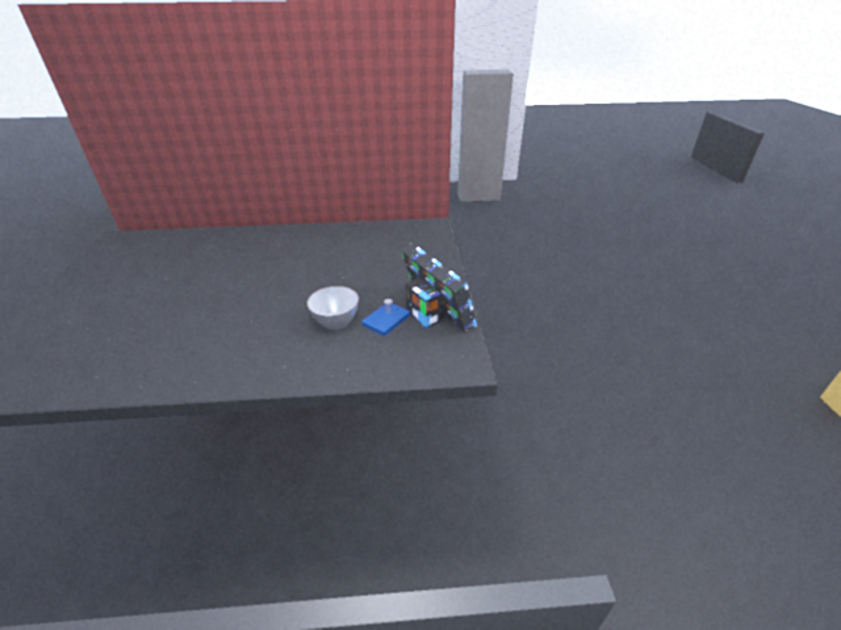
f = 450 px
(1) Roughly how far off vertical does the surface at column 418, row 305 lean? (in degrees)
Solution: 0
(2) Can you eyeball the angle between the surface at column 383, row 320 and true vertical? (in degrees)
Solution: 89
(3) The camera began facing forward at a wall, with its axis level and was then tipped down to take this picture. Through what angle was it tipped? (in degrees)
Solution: 37
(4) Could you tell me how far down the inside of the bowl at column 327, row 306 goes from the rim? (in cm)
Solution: 4
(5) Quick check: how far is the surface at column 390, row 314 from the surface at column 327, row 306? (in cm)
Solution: 12
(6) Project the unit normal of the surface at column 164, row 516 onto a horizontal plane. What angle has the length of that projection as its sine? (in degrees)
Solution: 0
